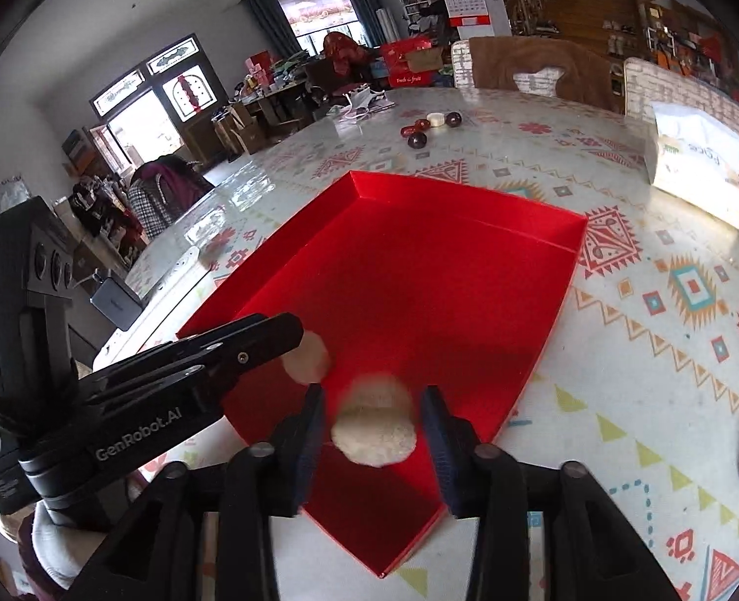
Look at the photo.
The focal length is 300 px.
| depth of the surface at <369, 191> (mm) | 299 |
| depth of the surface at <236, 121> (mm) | 3420 |
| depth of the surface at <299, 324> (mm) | 147 |
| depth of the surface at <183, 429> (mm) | 70 |
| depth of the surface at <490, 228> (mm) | 225 |
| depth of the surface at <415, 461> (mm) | 137 |
